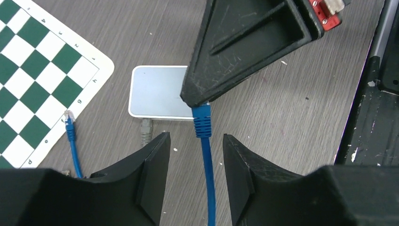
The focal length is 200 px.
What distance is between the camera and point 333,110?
0.843ft

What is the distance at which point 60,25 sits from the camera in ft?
1.041

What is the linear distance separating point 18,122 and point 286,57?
1.297 feet

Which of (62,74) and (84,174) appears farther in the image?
(62,74)

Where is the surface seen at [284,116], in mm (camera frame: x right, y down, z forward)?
(110, 4, 262)

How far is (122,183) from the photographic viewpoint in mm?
60

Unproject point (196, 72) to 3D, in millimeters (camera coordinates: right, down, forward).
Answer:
(-2, -26, 129)

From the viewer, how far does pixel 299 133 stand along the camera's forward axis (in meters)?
0.257

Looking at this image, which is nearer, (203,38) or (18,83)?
(203,38)

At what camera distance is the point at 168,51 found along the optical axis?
11.52 inches

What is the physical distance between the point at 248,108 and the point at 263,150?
56 mm

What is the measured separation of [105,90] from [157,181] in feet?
0.748

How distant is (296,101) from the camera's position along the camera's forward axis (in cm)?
26.3

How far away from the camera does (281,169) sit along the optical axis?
80mm

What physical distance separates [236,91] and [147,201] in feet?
0.691

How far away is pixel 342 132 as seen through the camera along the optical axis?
251 mm

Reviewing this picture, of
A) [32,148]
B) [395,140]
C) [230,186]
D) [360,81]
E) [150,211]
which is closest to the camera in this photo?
[150,211]

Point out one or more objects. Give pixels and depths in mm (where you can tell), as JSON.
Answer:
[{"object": "switch", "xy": [157, 92], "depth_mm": 261}, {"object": "gray cable", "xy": [146, 132]}, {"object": "spare plug", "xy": [70, 123], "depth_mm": 284}, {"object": "chessboard", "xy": [29, 84], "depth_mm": 306}]
